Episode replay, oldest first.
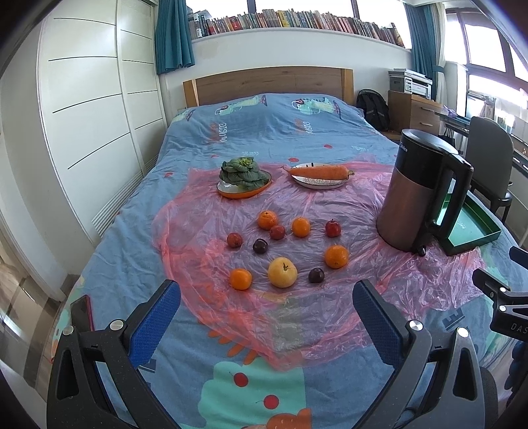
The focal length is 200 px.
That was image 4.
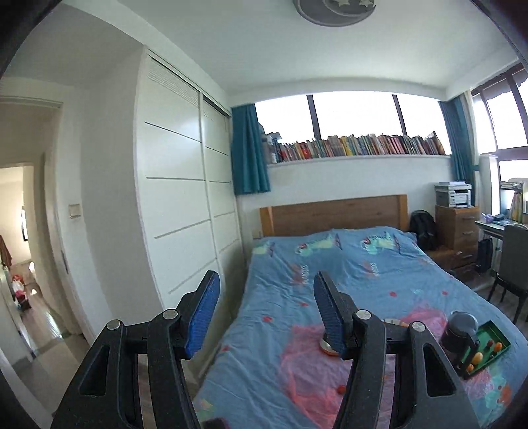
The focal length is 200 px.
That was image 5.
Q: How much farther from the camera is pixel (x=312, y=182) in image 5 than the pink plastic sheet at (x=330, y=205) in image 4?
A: 146.7cm.
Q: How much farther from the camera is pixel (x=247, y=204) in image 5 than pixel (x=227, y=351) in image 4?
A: 188.2cm.
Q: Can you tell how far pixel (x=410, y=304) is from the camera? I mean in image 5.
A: 81.5cm.
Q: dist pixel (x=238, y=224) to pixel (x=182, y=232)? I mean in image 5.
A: 107.1cm.
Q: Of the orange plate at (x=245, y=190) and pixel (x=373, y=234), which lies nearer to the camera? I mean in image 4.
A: Pixel (x=373, y=234).
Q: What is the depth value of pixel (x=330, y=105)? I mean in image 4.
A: 124.0cm.
